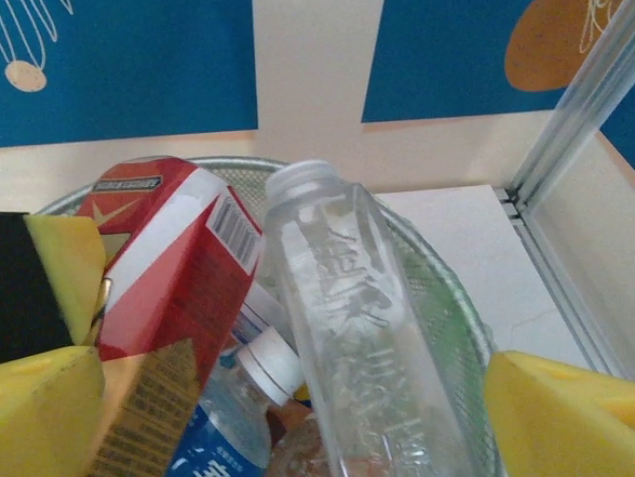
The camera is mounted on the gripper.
fingers to the red carton at pixel (183, 239) how far
Answer in meters. No need to be exact. Reply in plain English.
The Euclidean distance from the gripper fingertips to the red carton at pixel (183, 239) is 0.05 m.

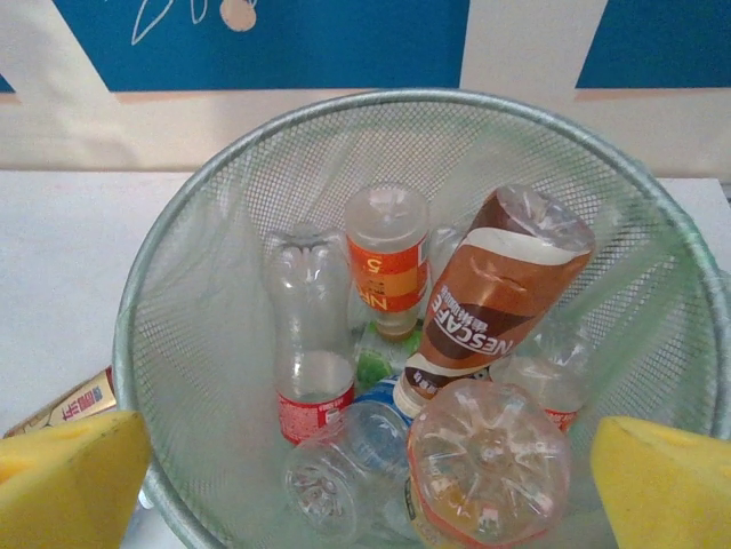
fingers to the bottle at pixel (386, 214) how far
Answer in meters. No need to be exact. Reply in plain English.
The Euclidean distance from the gripper fingertips to the bottle at pixel (386, 214) is 0.22 m.

